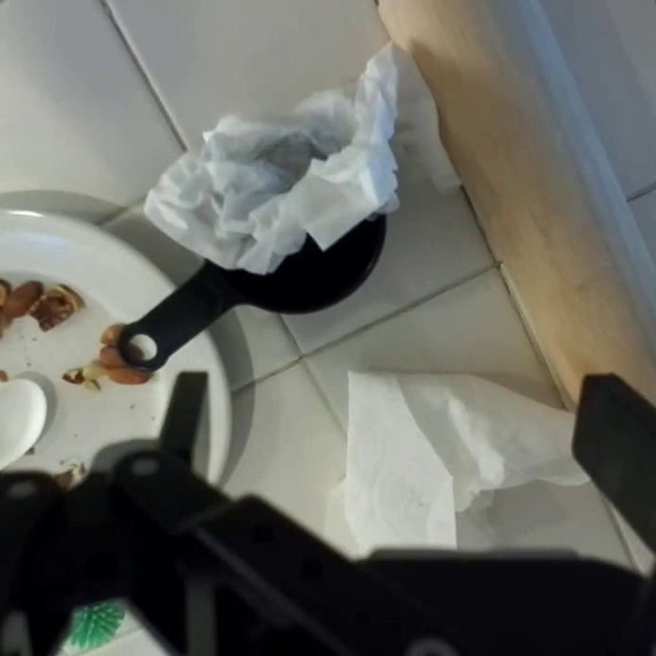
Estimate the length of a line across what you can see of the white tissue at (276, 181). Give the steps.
Physical size ~ 12.6 cm
Endpoints: (163, 231), (435, 112)
Apparent size = sqrt((435 - 163)**2 + (231 - 112)**2) = 297 px
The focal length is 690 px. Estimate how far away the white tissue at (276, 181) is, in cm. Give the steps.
Distance = focal length * physical size / apparent size = 690 * 12.6 / 297 = 29.3 cm
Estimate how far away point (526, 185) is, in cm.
28.7
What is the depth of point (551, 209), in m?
0.288
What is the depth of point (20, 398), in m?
0.366
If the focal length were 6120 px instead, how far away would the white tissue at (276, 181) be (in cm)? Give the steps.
Distance = focal length * physical size / apparent size = 6120 * 12.6 / 297 = 259.6 cm
